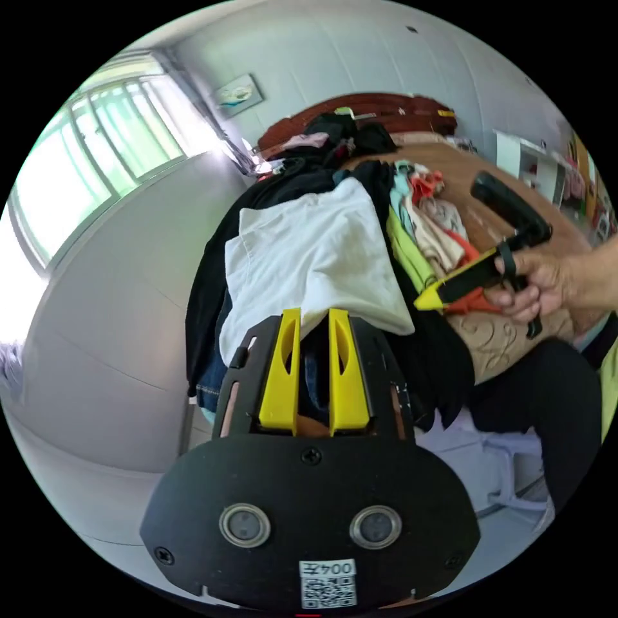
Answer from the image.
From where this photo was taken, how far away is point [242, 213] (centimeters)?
Point [242, 213] sits about 52.3 cm away.
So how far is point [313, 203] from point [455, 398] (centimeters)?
64.8 cm or so.
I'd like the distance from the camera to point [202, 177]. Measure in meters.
1.483 m or so.
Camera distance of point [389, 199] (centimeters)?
The depth is 46.6 cm.
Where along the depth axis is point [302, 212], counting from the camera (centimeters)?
The depth is 48.1 cm.
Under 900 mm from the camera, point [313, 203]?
Yes
